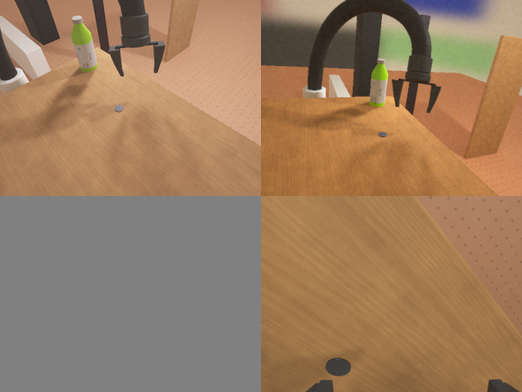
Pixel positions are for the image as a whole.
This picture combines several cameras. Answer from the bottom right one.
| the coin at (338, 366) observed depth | 7.9 in. |
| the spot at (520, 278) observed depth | 43.7 in. |
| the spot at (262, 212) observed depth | 5.1 in. |
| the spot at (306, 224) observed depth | 5.3 in. |
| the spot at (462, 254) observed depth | 40.1 in. |
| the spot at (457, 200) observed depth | 35.1 in. |
